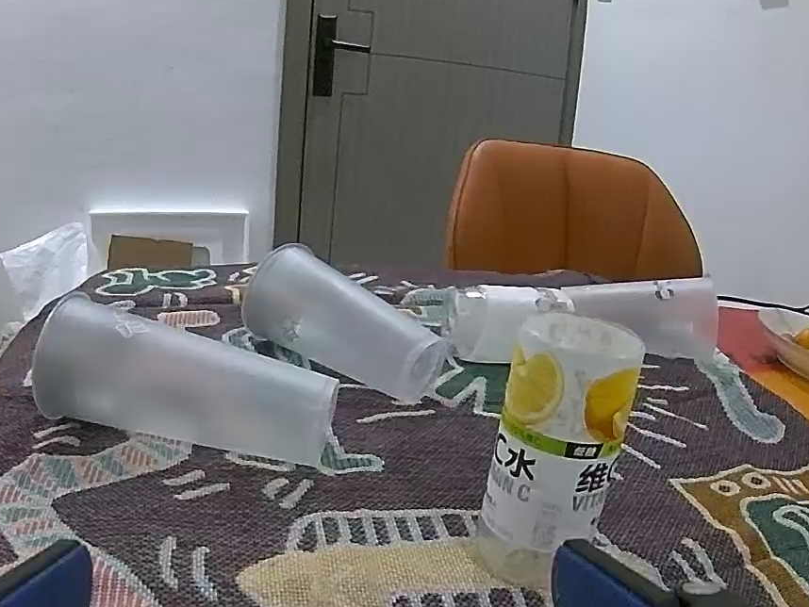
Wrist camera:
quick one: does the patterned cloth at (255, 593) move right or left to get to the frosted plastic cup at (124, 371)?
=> left
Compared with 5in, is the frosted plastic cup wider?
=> no
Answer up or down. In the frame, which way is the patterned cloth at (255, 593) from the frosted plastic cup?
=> down
